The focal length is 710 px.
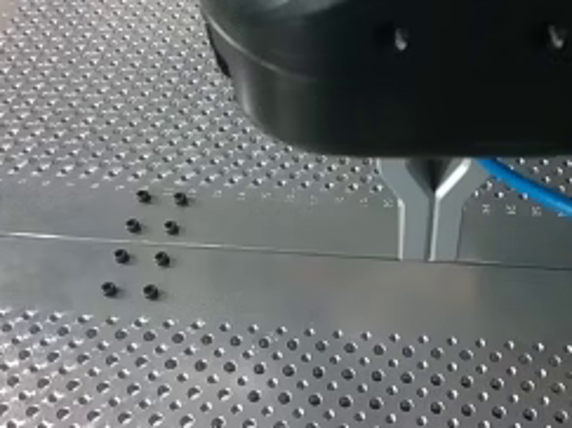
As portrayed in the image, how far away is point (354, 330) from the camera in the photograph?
19.67 inches

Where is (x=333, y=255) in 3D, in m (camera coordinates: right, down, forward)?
(0.036, 0.031, 0.544)

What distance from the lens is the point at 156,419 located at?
1.562ft

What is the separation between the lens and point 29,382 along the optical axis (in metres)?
0.498

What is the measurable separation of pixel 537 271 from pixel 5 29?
1.870ft

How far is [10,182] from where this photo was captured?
2.028 ft

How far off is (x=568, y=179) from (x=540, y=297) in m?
0.125

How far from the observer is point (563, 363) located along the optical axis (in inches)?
18.41

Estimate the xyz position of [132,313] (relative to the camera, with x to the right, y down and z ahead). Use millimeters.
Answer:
(-107, 71, 525)

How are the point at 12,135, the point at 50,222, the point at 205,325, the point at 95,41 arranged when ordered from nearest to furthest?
the point at 205,325, the point at 50,222, the point at 12,135, the point at 95,41

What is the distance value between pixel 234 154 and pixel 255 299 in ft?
0.497

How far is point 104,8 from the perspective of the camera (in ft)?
2.527

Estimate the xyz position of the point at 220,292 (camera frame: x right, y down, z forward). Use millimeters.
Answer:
(-47, 58, 530)

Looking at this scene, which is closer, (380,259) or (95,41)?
(380,259)

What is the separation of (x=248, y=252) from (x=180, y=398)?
0.123 m

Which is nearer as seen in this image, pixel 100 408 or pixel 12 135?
pixel 100 408

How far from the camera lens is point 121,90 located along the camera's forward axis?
68.5cm

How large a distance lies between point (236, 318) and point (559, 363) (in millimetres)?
227

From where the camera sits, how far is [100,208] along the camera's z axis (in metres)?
0.593

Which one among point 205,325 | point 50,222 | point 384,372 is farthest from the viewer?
point 50,222

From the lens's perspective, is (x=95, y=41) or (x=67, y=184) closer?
(x=67, y=184)

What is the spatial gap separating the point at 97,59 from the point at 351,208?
308 millimetres

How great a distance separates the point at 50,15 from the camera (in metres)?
0.769
